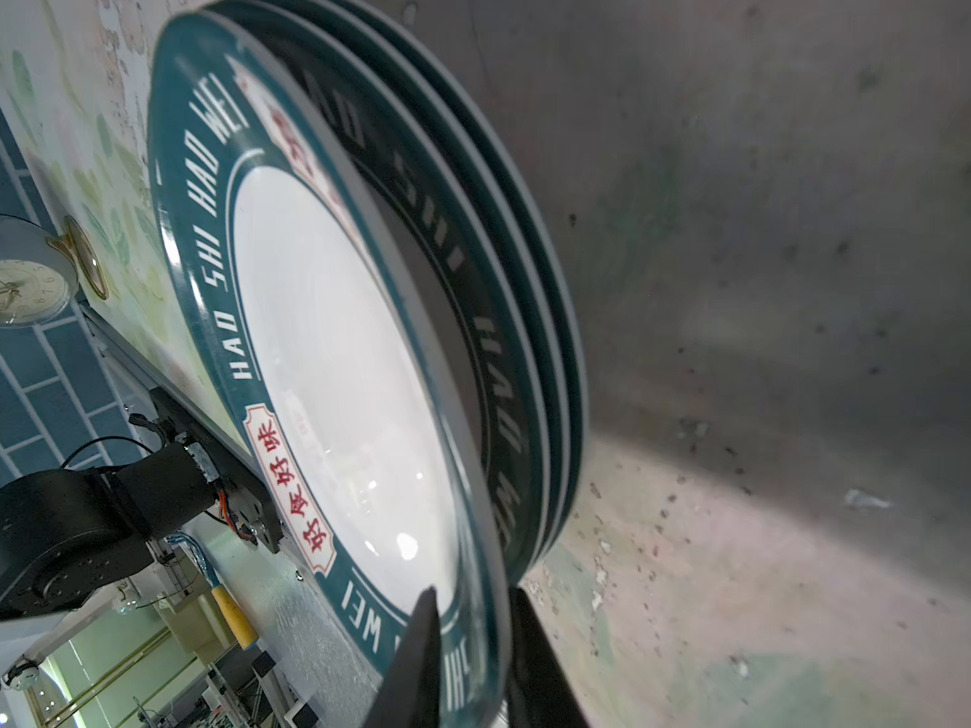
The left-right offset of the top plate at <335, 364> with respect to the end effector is 4.6cm to the left.
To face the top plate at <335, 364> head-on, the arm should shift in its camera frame up.
